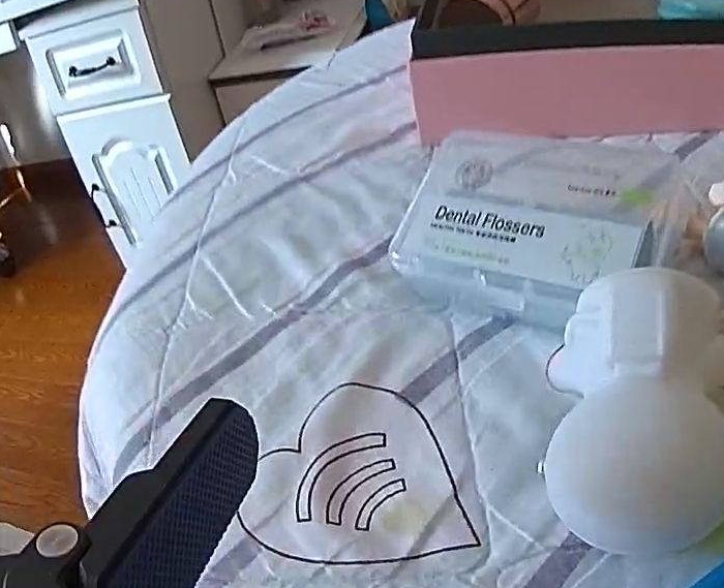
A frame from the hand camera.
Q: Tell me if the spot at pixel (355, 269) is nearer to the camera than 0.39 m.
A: Yes.
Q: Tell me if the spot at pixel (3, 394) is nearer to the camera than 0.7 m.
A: No.
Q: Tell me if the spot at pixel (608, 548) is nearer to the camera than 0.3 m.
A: Yes.
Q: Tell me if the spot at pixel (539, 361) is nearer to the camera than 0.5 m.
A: Yes.
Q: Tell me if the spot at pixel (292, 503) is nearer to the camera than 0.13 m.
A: No.
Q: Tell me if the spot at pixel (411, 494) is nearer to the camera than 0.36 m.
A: Yes.
